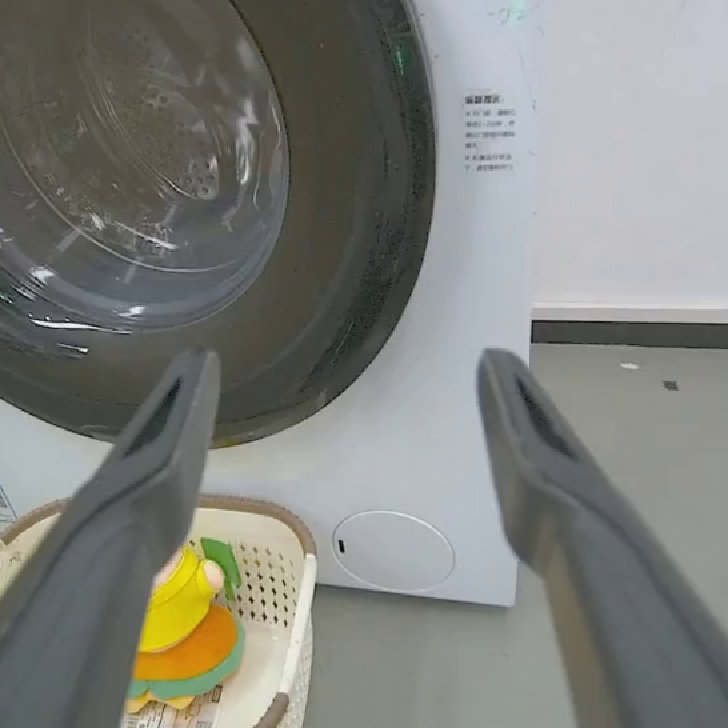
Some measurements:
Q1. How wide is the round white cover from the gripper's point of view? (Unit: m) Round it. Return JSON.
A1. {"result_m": 0.12}

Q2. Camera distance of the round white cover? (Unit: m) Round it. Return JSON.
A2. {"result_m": 0.61}

